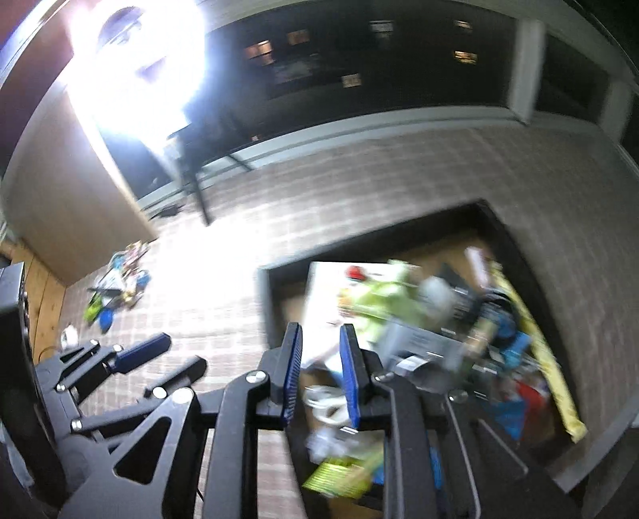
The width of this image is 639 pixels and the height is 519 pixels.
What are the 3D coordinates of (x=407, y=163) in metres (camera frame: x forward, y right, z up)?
(0.383, 0.149, 0.177)

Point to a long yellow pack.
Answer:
(538, 351)

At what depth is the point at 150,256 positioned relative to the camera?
422 mm

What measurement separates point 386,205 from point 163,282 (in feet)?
1.319

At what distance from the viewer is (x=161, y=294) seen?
0.366m

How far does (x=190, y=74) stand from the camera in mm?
265

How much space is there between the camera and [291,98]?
0.406 m

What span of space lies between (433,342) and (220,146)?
53.2 cm

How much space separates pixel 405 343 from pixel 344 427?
0.284ft

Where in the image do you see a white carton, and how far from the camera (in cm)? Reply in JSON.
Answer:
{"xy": [332, 303], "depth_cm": 24.8}

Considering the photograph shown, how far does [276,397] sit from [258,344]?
0.236 metres

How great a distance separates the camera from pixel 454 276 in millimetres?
244

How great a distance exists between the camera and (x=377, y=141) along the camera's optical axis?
1.405 ft

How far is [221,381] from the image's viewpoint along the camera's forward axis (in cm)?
27.4

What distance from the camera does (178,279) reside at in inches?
14.68

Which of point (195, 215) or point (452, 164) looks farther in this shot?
point (195, 215)

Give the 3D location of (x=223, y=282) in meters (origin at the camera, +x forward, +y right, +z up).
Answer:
(0.347, -0.146, -0.024)

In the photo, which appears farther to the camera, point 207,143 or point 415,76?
point 207,143

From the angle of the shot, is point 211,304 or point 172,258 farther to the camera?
point 172,258
